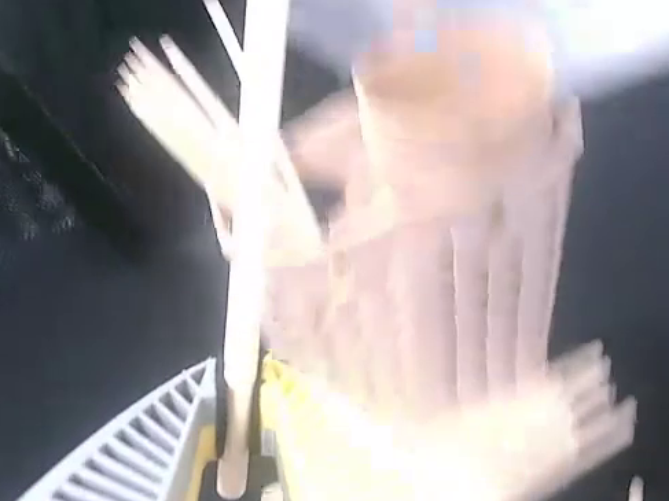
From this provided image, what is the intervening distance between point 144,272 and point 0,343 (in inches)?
4.79

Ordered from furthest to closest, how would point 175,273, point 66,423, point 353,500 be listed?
point 175,273 > point 66,423 > point 353,500

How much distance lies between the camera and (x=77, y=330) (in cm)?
46.7

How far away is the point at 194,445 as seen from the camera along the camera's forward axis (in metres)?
0.100

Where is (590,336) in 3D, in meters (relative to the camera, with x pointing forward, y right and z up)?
(0.403, 0.159, -0.054)

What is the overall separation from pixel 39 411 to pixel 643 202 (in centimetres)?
46.2

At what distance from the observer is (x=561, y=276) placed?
445mm

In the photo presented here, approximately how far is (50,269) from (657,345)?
0.466 metres

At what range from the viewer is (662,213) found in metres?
0.478

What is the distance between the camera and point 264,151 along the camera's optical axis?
0.117 metres

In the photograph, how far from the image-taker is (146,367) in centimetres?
42.9

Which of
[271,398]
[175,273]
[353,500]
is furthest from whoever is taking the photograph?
[175,273]

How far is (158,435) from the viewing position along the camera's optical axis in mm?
96

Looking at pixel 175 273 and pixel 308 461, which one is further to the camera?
pixel 175 273

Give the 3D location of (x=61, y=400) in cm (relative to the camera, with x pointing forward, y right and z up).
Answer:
(41.4, -18.7, -10.2)

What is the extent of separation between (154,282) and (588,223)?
338 millimetres

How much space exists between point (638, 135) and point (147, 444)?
1.829 feet

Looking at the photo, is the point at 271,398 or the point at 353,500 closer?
the point at 353,500

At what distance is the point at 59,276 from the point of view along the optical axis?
0.523 meters

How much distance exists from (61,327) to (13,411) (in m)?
0.078

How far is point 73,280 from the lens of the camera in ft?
1.689

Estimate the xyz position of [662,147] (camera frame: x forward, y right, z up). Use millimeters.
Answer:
(537, 268, 84)
